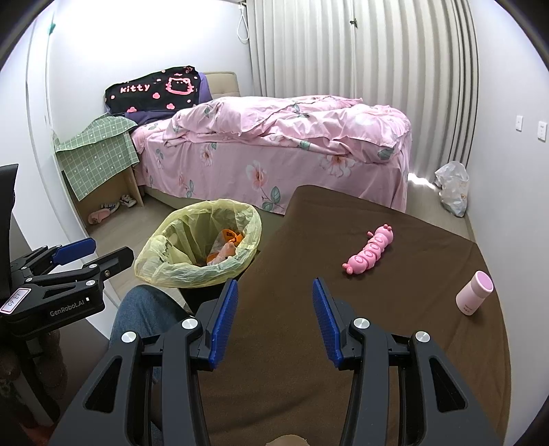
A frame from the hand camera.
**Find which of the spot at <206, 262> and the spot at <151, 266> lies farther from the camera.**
the spot at <206, 262>

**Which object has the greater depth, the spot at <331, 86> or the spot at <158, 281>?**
the spot at <331, 86>

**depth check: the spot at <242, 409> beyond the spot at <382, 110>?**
no

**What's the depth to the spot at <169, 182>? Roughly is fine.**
~49 in

